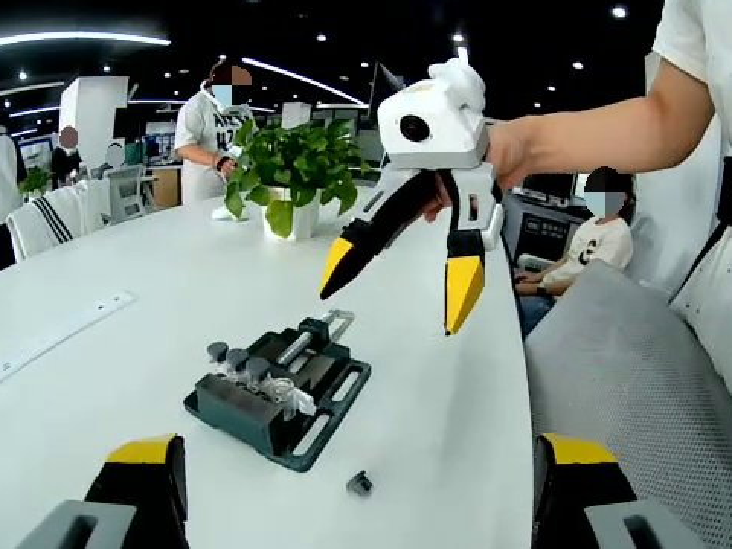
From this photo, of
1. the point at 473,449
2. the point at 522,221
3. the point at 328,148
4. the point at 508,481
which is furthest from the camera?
the point at 522,221

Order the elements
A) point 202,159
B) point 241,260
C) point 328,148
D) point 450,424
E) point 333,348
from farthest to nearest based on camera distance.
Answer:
point 202,159 → point 328,148 → point 241,260 → point 333,348 → point 450,424

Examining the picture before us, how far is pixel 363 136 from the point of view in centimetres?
518.4

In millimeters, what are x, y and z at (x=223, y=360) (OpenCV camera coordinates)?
(-117, 69, 240)

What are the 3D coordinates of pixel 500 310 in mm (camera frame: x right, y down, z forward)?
(234, 58, 521)

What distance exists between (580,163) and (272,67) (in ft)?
18.05

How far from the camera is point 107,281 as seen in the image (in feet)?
1.53

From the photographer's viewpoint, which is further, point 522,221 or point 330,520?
point 522,221

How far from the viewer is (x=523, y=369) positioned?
0.36 meters

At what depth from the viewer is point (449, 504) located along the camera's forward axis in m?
0.19

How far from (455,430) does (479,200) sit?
0.20m

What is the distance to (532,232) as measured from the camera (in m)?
2.38

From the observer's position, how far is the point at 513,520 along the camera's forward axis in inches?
6.79

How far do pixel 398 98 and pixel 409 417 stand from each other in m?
0.27

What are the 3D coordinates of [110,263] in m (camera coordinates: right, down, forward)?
(-0.561, -0.040, 0.548)

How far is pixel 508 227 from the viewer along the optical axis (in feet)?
8.78

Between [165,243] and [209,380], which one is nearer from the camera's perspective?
[209,380]

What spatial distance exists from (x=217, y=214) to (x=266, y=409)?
86.1 cm

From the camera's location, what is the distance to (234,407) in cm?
21.2

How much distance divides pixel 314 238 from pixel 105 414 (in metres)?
0.63

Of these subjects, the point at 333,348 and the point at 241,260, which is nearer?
the point at 333,348

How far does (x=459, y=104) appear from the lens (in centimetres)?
20.6

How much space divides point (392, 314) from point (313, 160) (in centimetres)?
40.2
